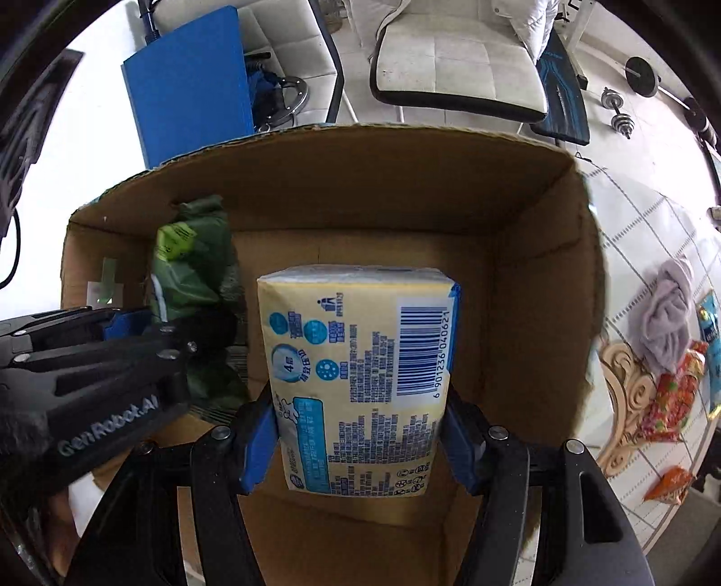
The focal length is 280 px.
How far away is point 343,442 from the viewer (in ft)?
0.287

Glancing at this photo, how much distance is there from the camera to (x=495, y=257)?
163 mm

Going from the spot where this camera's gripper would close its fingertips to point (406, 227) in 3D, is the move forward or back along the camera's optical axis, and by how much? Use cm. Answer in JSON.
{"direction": "forward", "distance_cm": 3.9}

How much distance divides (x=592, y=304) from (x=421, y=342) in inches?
2.25

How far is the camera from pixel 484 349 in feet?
0.551

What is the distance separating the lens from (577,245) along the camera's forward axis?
0.070 metres

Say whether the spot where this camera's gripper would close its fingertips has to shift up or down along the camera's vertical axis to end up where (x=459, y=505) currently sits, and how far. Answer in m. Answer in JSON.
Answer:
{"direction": "down", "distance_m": 0.110}

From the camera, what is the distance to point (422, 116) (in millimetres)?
861

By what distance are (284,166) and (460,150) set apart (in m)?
0.071

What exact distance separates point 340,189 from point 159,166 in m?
0.093

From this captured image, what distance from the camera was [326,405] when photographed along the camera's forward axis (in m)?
0.085

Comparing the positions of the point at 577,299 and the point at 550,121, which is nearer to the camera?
the point at 577,299

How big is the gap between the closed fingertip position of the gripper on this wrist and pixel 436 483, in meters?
0.123

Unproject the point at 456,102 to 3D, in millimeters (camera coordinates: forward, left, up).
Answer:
(469, -222, 457)

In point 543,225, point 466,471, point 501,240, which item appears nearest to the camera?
point 466,471

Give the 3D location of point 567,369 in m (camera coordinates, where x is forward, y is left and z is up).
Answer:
(0.074, -0.073, -0.022)

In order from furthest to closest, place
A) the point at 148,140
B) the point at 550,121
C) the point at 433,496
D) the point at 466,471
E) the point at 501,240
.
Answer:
the point at 550,121, the point at 148,140, the point at 433,496, the point at 501,240, the point at 466,471

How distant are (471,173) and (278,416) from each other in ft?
0.382

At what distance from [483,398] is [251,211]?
0.191 m

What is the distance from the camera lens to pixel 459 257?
0.170 metres

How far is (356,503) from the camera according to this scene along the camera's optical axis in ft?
0.609

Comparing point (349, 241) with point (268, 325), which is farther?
point (349, 241)

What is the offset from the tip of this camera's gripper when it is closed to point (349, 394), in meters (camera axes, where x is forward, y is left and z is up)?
(-0.046, 0.003, 0.009)

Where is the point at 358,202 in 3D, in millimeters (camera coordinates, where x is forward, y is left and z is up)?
(138, 0, 54)

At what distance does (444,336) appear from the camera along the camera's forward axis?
79 mm

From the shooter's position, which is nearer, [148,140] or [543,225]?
[543,225]
